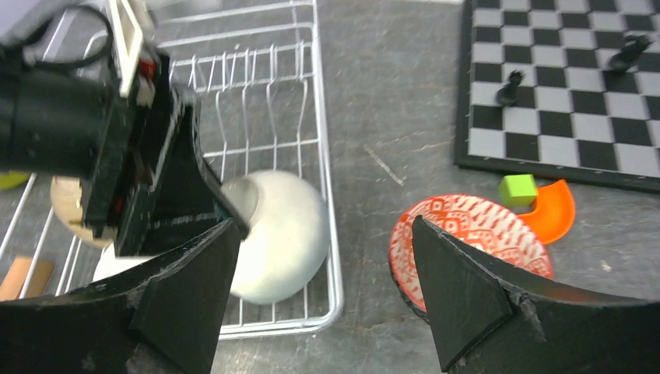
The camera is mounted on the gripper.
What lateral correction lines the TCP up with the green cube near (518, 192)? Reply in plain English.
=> I need to move sideways to line up with the green cube near (518, 192), and the move is 18.7 cm right.
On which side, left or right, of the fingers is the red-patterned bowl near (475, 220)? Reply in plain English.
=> The red-patterned bowl near (475, 220) lies to the gripper's right.
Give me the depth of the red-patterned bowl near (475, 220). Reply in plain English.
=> The red-patterned bowl near (475, 220) has a depth from the camera of 29.7 cm.
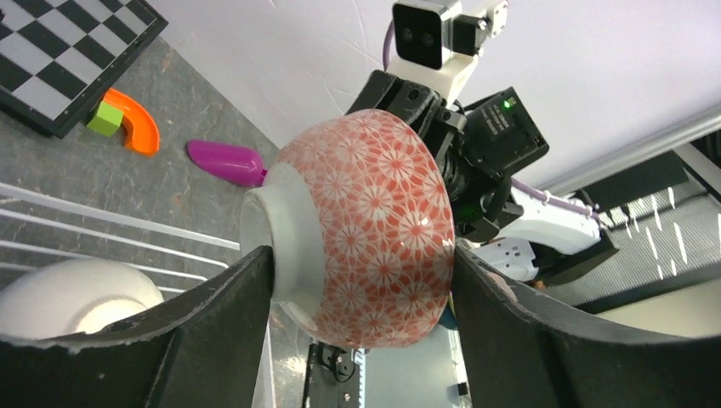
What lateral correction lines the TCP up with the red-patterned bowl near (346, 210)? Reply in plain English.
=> I need to move sideways to line up with the red-patterned bowl near (346, 210), and the move is 0.5 cm left.
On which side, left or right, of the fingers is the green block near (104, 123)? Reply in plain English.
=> The green block near (104, 123) lies to the gripper's left.
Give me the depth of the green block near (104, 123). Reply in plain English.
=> The green block near (104, 123) has a depth from the camera of 40.8 cm.
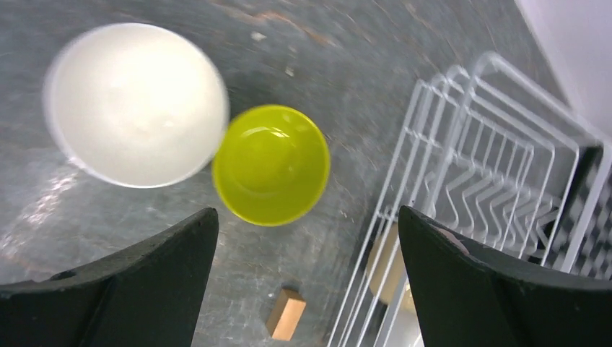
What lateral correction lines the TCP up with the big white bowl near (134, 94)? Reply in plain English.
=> I need to move sideways to line up with the big white bowl near (134, 94), and the move is 13.7 cm left.
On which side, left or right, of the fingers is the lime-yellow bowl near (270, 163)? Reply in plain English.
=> The lime-yellow bowl near (270, 163) lies to the gripper's left.
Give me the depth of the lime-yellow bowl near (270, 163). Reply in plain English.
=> The lime-yellow bowl near (270, 163) has a depth from the camera of 33.4 cm.
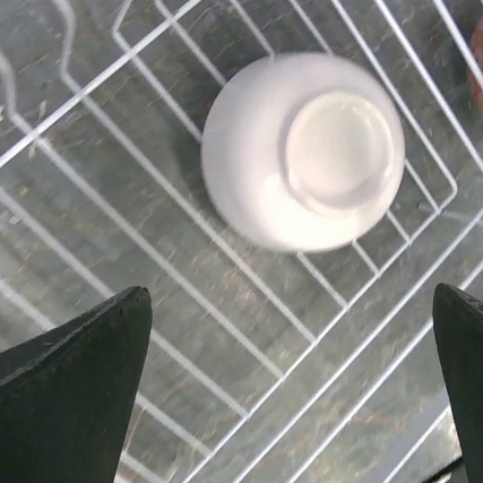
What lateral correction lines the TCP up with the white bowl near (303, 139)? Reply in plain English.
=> I need to move sideways to line up with the white bowl near (303, 139), and the move is 0.6 cm right.
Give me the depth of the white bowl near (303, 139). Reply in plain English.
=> The white bowl near (303, 139) has a depth from the camera of 22.7 cm.
